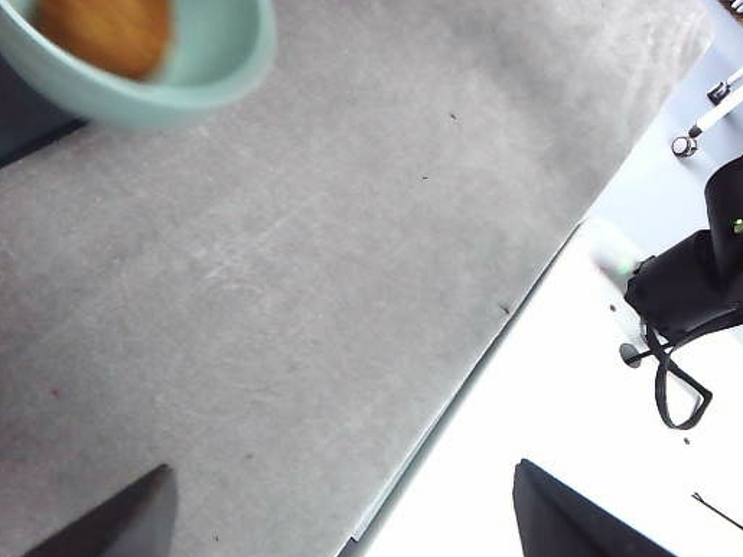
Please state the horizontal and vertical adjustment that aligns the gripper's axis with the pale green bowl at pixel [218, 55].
7.2 cm to the left; 8.2 cm up
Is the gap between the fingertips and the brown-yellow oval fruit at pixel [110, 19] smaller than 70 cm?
yes
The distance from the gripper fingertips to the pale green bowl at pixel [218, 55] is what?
30.6 cm
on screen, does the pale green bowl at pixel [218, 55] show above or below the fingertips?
above
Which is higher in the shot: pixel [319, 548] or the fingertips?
the fingertips
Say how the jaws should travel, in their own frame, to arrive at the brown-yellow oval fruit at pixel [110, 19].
11.8 cm to the left; 9.7 cm up; 25.1 cm forward
